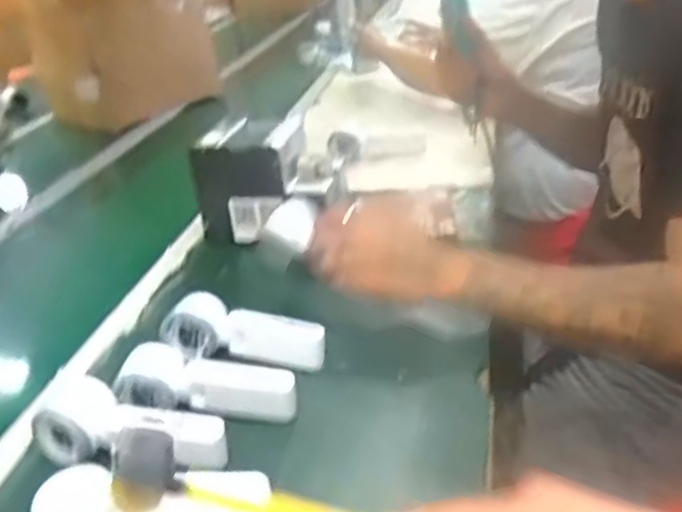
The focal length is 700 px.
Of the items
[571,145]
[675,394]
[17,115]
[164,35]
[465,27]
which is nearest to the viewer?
[675,394]

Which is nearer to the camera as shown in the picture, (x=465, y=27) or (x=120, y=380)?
(x=120, y=380)

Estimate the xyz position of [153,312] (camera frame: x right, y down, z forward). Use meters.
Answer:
(-0.224, 0.068, 0.833)

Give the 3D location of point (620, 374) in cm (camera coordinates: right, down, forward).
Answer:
(32.9, 14.0, 82.2)

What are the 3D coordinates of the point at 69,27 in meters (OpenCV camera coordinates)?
(-0.615, -0.519, 1.579)

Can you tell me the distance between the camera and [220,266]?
95.2cm

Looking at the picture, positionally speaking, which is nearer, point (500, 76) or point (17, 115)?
point (500, 76)

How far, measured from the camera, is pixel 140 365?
0.634 meters

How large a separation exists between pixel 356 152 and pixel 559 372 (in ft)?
1.833

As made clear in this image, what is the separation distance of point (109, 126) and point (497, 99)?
3.761 ft

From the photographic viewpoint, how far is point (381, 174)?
119.6 centimetres

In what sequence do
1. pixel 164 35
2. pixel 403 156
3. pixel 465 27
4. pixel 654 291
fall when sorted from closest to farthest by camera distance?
pixel 654 291 < pixel 465 27 < pixel 403 156 < pixel 164 35

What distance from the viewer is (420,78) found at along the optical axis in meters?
1.520

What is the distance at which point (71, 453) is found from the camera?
1.963 ft

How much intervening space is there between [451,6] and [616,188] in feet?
1.028

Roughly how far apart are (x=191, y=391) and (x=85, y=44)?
122.9 cm

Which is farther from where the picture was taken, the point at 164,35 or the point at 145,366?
the point at 164,35

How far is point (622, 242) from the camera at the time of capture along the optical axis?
2.676 feet

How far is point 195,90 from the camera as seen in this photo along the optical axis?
1.691 m

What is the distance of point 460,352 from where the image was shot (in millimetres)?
684

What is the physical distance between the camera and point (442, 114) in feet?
4.993

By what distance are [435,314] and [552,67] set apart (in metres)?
0.866

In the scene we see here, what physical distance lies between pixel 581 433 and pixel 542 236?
868 millimetres
